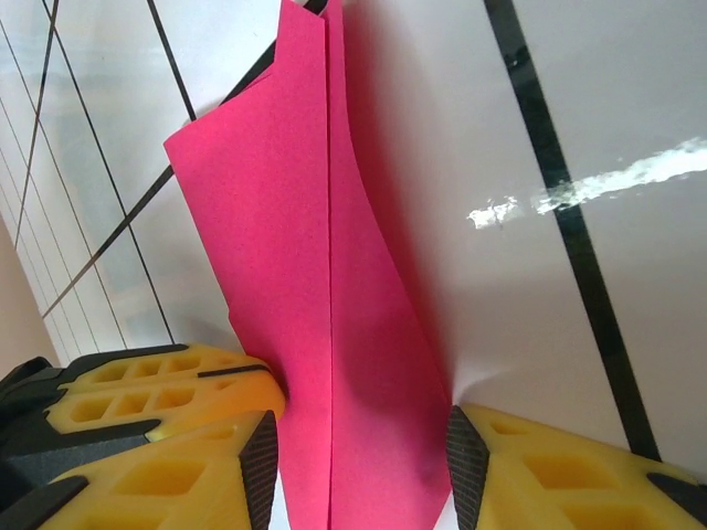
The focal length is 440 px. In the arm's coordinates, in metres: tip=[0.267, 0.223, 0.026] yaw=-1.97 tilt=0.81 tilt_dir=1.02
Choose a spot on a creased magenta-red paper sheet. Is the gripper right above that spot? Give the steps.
Creased magenta-red paper sheet: pixel (266, 170)
Going straight down, the gripper lands at: (398, 406)
Error right in the picture ≈ -0.045 m
Error up in the picture ≈ 0.049 m
Picture right, in the arm's axes = (cos(yaw), sin(yaw)) = (cos(-1.97), sin(-1.97)) = (-0.389, -0.921)
Picture up, in the arm's axes = (-sin(yaw), cos(yaw)) = (0.921, -0.389)
Move = error right × picture right + error up × picture up = -0.045 × (-0.389, -0.921) + 0.049 × (0.921, -0.389) = (0.063, 0.022) m
Goal = tip + move = (0.267, 0.223) + (0.063, 0.022) = (0.330, 0.245) m
Distance to move = √(0.063² + 0.022²) = 0.067 m
Lined up (within 0.02 m)? 0.067 ≥ 0.02, so no
